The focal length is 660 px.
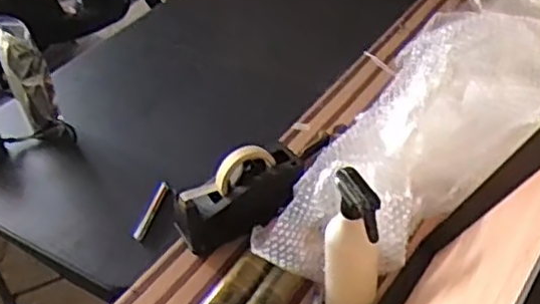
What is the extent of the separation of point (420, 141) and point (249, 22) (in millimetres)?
782

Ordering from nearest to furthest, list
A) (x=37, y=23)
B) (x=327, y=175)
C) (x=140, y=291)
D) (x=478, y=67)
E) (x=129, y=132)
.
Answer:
1. (x=327, y=175)
2. (x=140, y=291)
3. (x=478, y=67)
4. (x=129, y=132)
5. (x=37, y=23)

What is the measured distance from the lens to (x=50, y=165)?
4.148ft

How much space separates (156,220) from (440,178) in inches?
18.32

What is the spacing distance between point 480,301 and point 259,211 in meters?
0.408

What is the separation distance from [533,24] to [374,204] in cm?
58.9

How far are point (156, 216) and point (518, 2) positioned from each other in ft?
2.707

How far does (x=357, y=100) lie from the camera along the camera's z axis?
127.5 cm

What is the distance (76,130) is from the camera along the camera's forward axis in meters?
1.296

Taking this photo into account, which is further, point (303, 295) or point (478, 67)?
point (478, 67)

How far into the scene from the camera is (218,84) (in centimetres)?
154.2

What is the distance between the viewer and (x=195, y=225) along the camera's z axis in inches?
38.67

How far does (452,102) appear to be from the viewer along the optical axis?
1.032 metres

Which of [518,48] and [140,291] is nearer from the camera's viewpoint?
[140,291]

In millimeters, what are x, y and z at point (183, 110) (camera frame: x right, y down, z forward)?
(-190, -90, 1455)

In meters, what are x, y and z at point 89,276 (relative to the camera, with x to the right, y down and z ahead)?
(-0.284, 0.196, 1.038)

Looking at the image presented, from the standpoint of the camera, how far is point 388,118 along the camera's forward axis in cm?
98.2

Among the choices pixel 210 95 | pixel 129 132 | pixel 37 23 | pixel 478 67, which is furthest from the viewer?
pixel 37 23

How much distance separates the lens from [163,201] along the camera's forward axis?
113.0 cm

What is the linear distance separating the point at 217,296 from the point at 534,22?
28.00 inches

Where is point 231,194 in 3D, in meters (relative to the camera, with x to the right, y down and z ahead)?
(-0.058, 0.064, 1.000)

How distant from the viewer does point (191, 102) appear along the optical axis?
4.854ft

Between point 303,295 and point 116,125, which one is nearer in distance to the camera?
point 303,295
